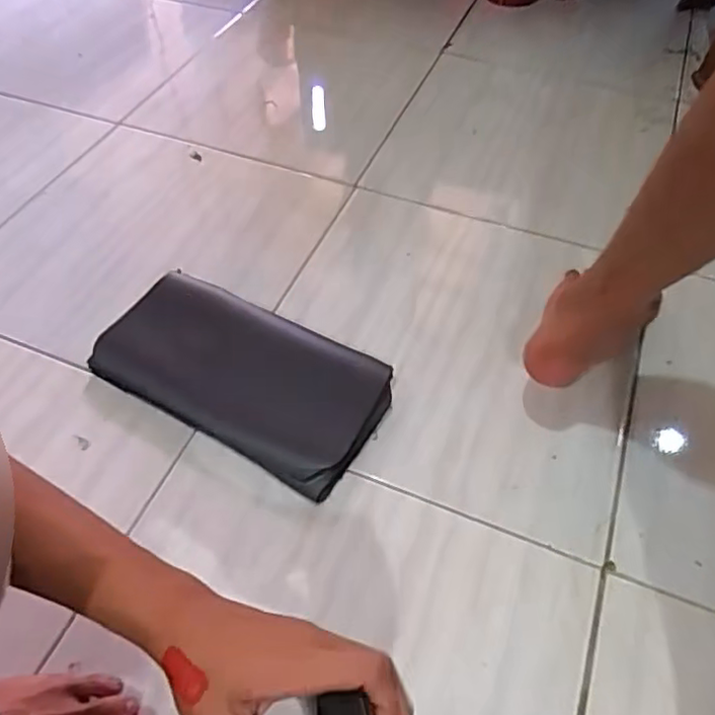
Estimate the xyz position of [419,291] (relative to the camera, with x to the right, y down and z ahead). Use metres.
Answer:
(0.074, -0.079, 0.744)

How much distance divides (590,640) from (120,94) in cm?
116.2

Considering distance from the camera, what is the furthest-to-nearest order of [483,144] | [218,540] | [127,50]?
[127,50], [483,144], [218,540]

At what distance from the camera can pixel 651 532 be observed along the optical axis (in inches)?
23.08

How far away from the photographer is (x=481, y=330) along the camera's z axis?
706mm

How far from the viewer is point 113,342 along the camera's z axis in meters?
0.69

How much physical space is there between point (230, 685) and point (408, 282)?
1.612ft

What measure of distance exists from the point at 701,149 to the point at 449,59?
0.85m

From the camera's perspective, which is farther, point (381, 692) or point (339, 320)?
point (339, 320)

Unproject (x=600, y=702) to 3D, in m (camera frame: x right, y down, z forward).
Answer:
(0.187, 0.265, 0.507)

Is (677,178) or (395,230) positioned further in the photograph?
(395,230)

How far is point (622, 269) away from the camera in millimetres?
486

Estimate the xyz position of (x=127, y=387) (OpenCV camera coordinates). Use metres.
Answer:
(-0.245, 0.031, 0.675)

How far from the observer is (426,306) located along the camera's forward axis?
731 millimetres

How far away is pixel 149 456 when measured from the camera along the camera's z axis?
2.064ft

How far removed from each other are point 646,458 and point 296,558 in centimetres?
35.1

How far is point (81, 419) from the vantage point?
0.65 meters

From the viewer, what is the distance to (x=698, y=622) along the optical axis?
0.54 metres

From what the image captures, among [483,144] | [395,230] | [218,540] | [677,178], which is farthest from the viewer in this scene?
[483,144]

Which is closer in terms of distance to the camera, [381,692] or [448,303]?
[381,692]

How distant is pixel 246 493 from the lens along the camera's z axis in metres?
0.61

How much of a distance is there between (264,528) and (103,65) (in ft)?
3.25

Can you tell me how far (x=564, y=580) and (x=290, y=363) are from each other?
335 mm
